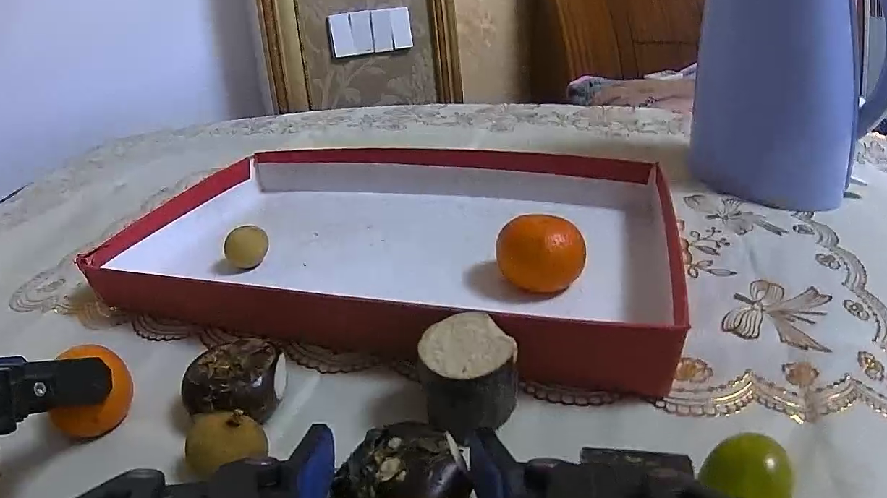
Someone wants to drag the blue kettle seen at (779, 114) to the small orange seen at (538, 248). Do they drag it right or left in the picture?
left
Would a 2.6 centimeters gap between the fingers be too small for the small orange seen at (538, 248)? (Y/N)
Y
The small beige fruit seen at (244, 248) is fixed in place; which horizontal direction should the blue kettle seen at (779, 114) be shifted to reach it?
left
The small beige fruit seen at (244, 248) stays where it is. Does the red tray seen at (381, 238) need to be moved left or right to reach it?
left
